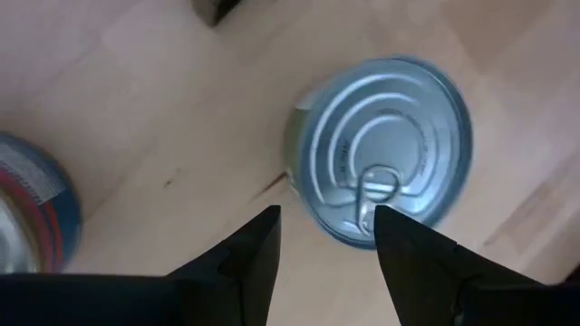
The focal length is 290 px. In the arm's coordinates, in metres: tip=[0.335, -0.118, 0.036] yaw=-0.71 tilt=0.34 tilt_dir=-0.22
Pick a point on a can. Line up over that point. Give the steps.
Can: at (37, 188)
Spot straight below the gripper: (307, 206)
Error right in the image ≈ -0.095 m
Error up in the image ≈ 0.013 m
Image right, in the arm's axes = (cos(yaw), sin(yaw)) = (cos(-0.71), sin(-0.71)) = (0.758, -0.652)
Image up, in the arm's axes = (-sin(yaw), cos(yaw)) = (0.652, 0.758)
Move = error right × image right + error up × image up = -0.095 × (0.758, -0.652) + 0.013 × (0.652, 0.758) = (-0.064, 0.072) m
Target = tip + move = (0.335, -0.118) + (-0.064, 0.072) = (0.271, -0.046) m
Length of the move = √((-0.064)² + 0.072²) = 0.096 m
Lined up already (within 0.02 m)? 0.096 ≥ 0.02, so no
